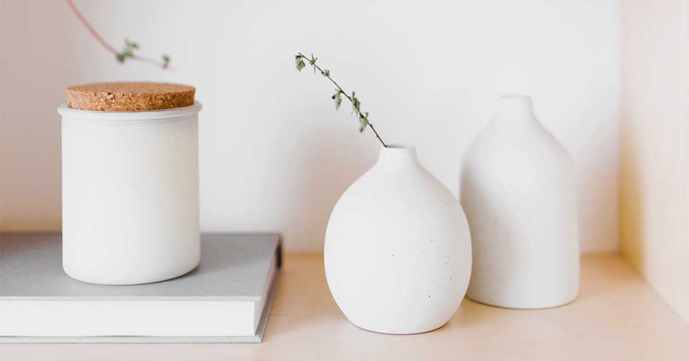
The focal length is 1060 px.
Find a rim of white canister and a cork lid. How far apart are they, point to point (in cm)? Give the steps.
Rim of white canister: pixel (128, 115), depth ~ 70.4 cm
Cork lid: pixel (128, 96), depth ~ 70.7 cm
Difference in the image plane ~ 1.3 cm
Depth difference = 70.7 - 70.4 = 0.3 cm
Straight-line distance = sqrt(difference in the image plane**2 + depth difference**2) = sqrt(1.3**2 + 0.3**2) = 1.3 cm
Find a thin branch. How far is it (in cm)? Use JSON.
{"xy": [345, 96], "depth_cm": 70.3}
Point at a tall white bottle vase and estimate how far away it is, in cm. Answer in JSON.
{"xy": [521, 212], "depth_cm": 74.0}
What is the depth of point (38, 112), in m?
0.87
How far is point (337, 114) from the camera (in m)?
0.88
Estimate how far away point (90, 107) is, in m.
0.71
